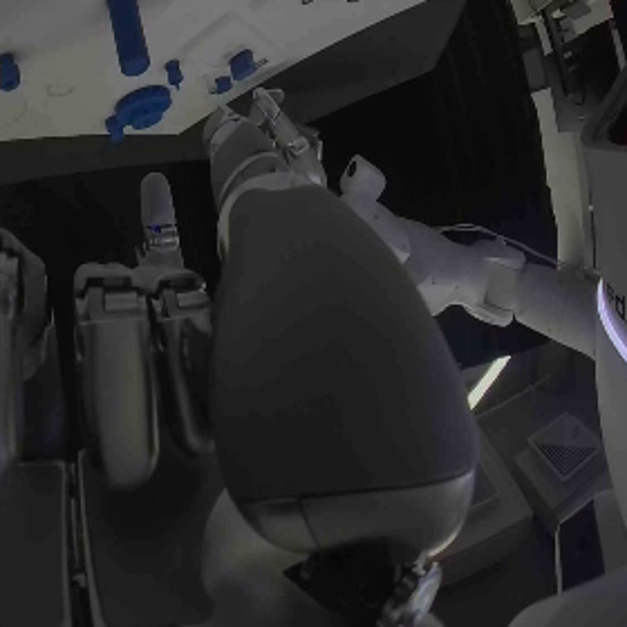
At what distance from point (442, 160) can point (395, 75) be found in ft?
2.799

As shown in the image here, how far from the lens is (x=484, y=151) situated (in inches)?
46.82

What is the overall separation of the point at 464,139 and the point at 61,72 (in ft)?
4.813

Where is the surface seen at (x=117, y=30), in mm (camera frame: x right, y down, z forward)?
(-89, -107, 93)

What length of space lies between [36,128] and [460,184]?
4.776 ft

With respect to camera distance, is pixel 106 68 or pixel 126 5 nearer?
pixel 126 5

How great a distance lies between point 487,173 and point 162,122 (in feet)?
4.463

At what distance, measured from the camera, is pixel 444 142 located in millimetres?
1242

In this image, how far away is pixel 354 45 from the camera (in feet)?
1.050

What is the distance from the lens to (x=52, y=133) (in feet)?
0.634

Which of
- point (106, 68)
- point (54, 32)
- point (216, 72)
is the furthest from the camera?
point (216, 72)

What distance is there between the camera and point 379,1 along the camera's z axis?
0.224 m

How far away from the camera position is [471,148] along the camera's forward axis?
3.960ft

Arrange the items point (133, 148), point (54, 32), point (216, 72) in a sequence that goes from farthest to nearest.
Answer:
point (133, 148)
point (216, 72)
point (54, 32)

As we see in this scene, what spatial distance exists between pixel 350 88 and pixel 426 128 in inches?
35.78

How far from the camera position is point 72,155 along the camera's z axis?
0.275 metres

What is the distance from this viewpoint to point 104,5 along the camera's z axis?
90mm

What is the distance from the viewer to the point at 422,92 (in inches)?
46.65

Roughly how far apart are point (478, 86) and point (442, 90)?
6.66 inches

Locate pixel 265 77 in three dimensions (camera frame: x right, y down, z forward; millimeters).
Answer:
(-49, -228, 314)

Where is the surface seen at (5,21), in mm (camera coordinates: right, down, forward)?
(-133, -101, 56)

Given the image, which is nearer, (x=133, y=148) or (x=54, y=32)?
(x=54, y=32)
